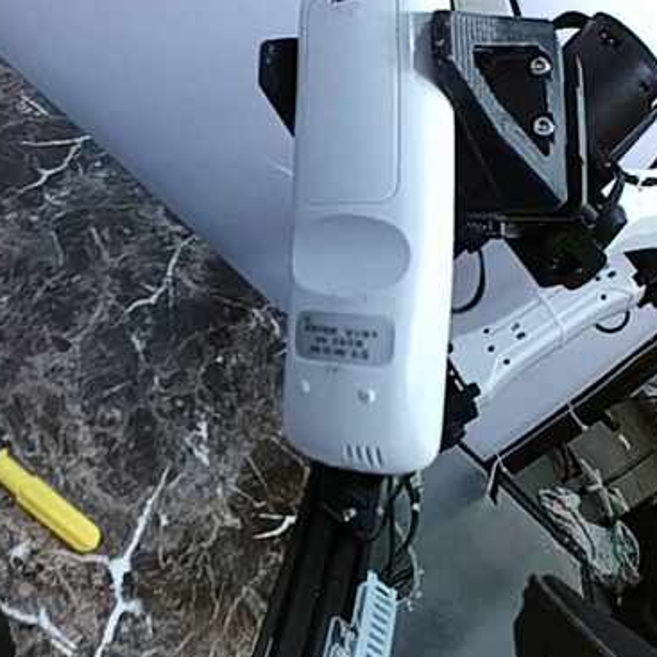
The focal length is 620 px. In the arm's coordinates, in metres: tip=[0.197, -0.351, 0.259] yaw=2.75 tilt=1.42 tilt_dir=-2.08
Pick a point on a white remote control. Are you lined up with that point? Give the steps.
White remote control: pixel (371, 251)
Where the gripper would land, going straight down: below the image
Error right in the image ≈ 0.008 m
Error up in the image ≈ 0.085 m
Image right, in the arm's axes = (cos(yaw), sin(yaw)) = (cos(2.75), sin(2.75)) = (-0.924, 0.382)
Image up, in the arm's axes = (-sin(yaw), cos(yaw)) = (-0.382, -0.924)
Move = error right × image right + error up × image up = 0.008 × (-0.924, 0.382) + 0.085 × (-0.382, -0.924) = (-0.040, -0.075) m
New position = tip + move = (0.197, -0.351) + (-0.040, -0.075) = (0.157, -0.426) m
Length of the move = √((-0.040)² + (-0.075)²) = 0.085 m
Lined up (within 0.02 m)? 0.085 ≥ 0.02, so no
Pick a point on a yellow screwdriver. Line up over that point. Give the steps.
Yellow screwdriver: pixel (34, 494)
Where the gripper would land, going straight down: below the image
Error right in the image ≈ 0.015 m
Error up in the image ≈ 0.164 m
Image right, in the arm's axes = (cos(yaw), sin(yaw)) = (cos(2.75), sin(2.75)) = (-0.924, 0.382)
Image up, in the arm's axes = (-sin(yaw), cos(yaw)) = (-0.382, -0.924)
Move = error right × image right + error up × image up = 0.015 × (-0.924, 0.382) + 0.164 × (-0.382, -0.924) = (-0.077, -0.146) m
New position = tip + move = (0.197, -0.351) + (-0.077, -0.146) = (0.120, -0.497) m
Length of the move = √((-0.077)² + (-0.146)²) = 0.165 m
Lined up before the move (within 0.02 m)? 0.165 ≥ 0.02, so no
